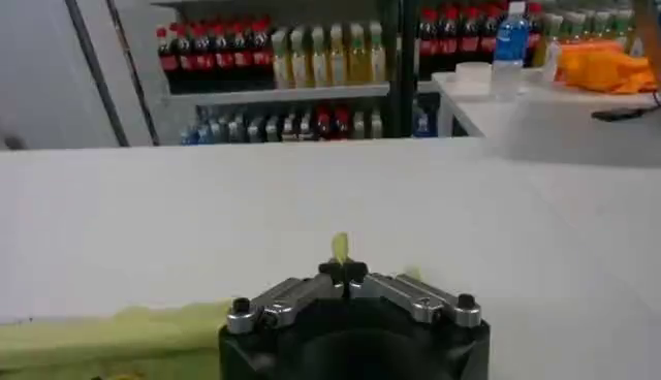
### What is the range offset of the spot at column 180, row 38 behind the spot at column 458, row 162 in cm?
73.5

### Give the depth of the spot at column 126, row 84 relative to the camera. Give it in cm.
192.0

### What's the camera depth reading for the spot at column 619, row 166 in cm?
49.3

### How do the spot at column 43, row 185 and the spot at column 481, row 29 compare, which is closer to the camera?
spot at column 43, row 185

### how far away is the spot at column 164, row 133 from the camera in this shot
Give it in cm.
192.4

